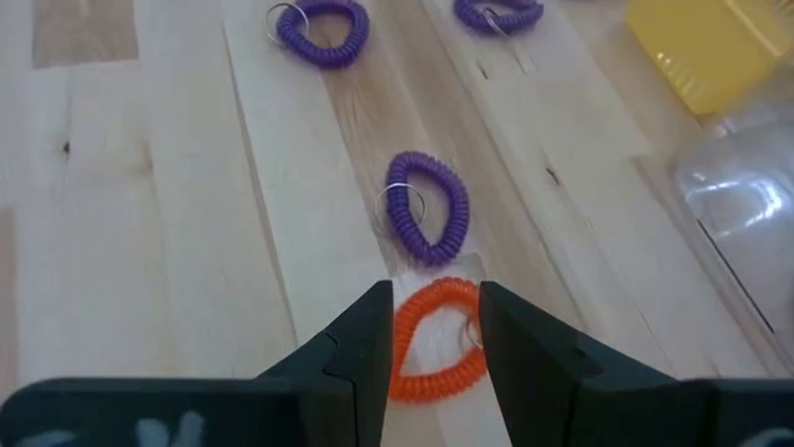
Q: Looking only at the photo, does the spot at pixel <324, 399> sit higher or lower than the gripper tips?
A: The spot at pixel <324, 399> is lower in the photo.
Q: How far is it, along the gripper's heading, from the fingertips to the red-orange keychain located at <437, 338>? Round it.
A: Something like 0.04 m.
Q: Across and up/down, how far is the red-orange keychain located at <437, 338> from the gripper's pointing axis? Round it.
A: Move 0.01 m to the right and 0.04 m down.
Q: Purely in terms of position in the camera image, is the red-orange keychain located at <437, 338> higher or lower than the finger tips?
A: In the camera image, the red-orange keychain located at <437, 338> appears lower than the finger tips.
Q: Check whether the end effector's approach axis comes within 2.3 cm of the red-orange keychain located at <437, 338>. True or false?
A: False
